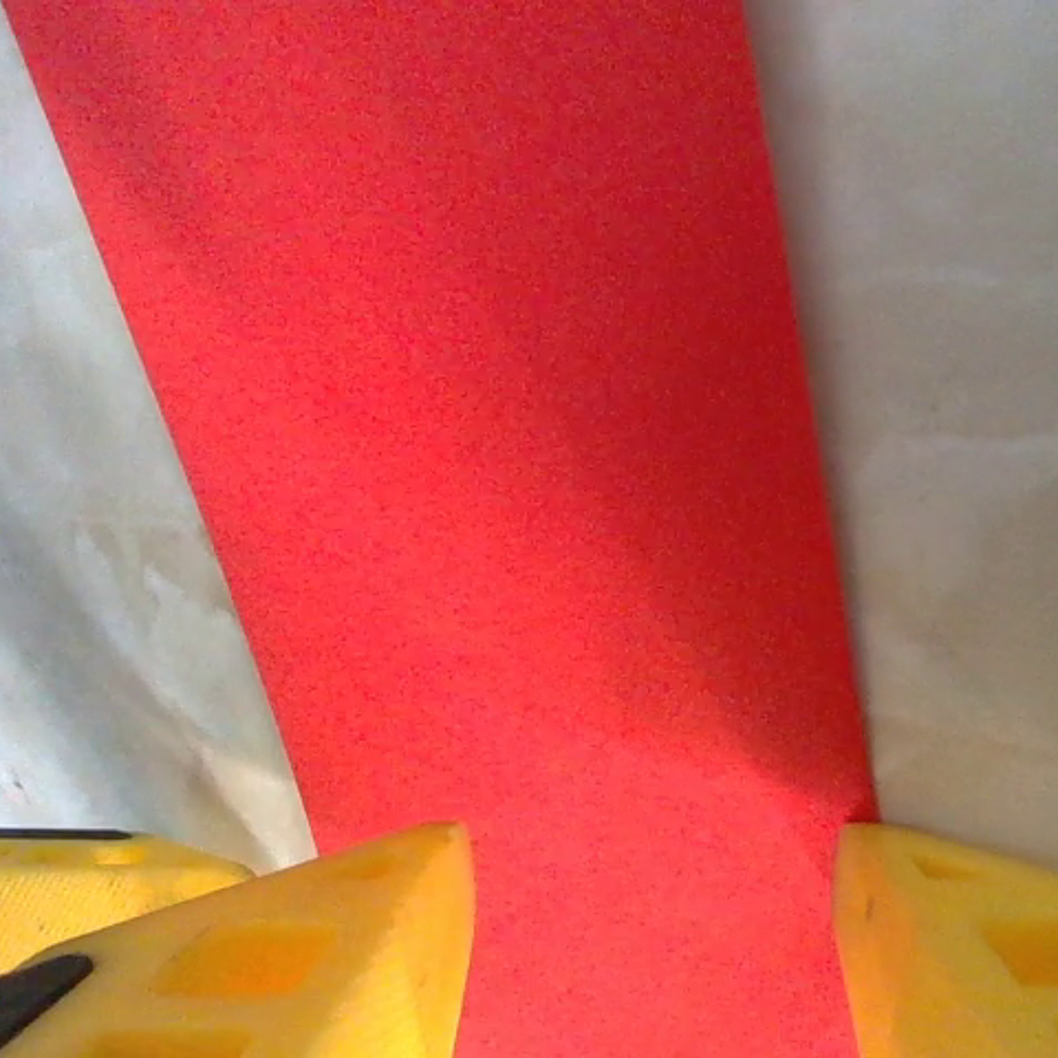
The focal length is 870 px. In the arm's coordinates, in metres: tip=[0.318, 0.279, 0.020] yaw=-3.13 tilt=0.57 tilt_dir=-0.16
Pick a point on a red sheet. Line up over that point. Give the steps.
Red sheet: pixel (446, 254)
Spot straight below the gripper: (704, 816)
Offset right in the picture ≈ -0.032 m
Offset up in the picture ≈ 0.062 m
Picture right, in the arm's axes = (cos(yaw), sin(yaw)) = (cos(-3.13), sin(-3.13)) = (-1.000, -0.012)
Picture up, in the arm's axes = (-sin(yaw), cos(yaw)) = (0.012, -1.000)
Move = offset right × picture right + offset up × picture up = -0.032 × (-1.000, -0.012) + 0.062 × (0.012, -1.000) = (0.033, -0.062) m
New position = tip + move = (0.318, 0.279) + (0.033, -0.062) = (0.351, 0.217) m
Distance to move = √(0.033² + (-0.062)²) = 0.070 m
Lined up before the move (within 0.02 m)? 0.070 ≥ 0.02, so no
